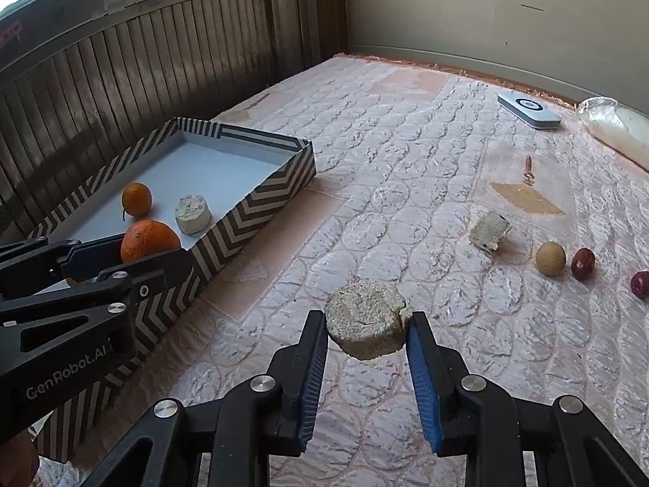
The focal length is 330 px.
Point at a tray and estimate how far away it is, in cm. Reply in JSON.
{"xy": [247, 172], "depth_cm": 30.6}
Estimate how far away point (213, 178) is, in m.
0.303
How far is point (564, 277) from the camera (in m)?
0.208
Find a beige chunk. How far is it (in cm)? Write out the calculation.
Pixel: (364, 322)
Edges: (365, 279), (365, 359)
Size in the image = 359 - 279 = 80 px
Actual size ≈ 3.0 cm
Distance from the camera = focal length · actual size / size in the image = 330 · 3.0 / 80 = 12.4 cm
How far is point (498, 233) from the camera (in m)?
0.213
